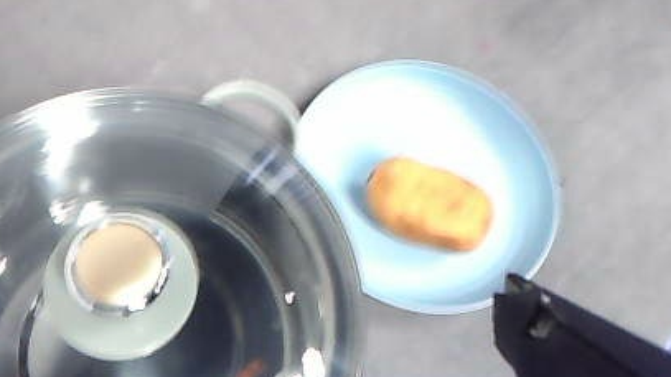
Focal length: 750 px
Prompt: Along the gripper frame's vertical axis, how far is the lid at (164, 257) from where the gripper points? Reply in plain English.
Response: For the arm to point straight at the lid at (164, 257), its up/down shift in gripper coordinates is 9.4 cm down.

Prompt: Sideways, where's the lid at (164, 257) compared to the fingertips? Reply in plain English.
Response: Seen from the wrist camera, the lid at (164, 257) is offset from the fingertips by 3.9 cm left.

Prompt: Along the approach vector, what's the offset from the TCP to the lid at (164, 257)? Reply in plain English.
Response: The approach depth from the fingertips to the lid at (164, 257) is about 18.9 cm.

